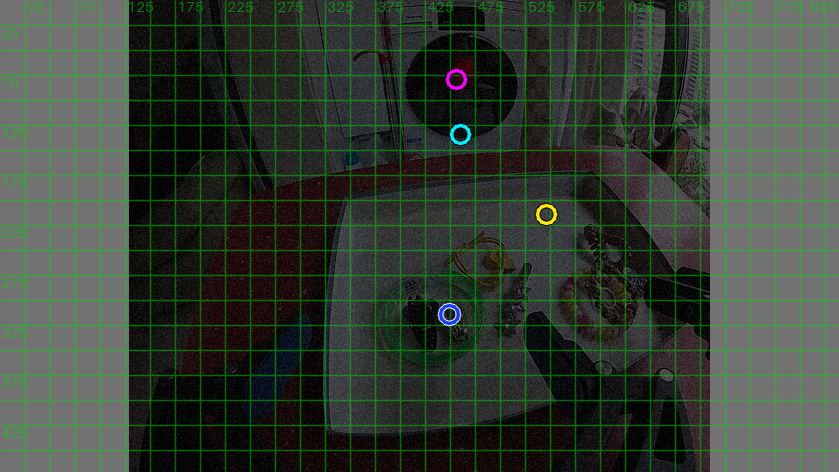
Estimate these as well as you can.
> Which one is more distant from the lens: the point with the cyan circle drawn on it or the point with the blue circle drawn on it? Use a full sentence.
Of the point with the cyan circle drawn on it and the point with the blue circle drawn on it, the one farther from the camera is the point with the cyan circle drawn on it.
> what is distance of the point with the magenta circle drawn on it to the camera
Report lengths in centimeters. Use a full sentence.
The depth of the point with the magenta circle drawn on it is 93.2cm.
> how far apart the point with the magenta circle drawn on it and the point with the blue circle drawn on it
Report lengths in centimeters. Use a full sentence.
The estimated distance from the point with the blue circle drawn on it to the point with the magenta circle drawn on it is 104.7cm.
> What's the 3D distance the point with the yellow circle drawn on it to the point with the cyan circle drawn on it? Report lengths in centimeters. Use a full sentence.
Measured in 3D, the distance from the point with the yellow circle drawn on it to the point with the cyan circle drawn on it is 97.5cm.
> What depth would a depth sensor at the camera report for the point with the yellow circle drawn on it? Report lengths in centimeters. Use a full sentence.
The camera's distance to the point with the yellow circle drawn on it comes out to 25.6cm.
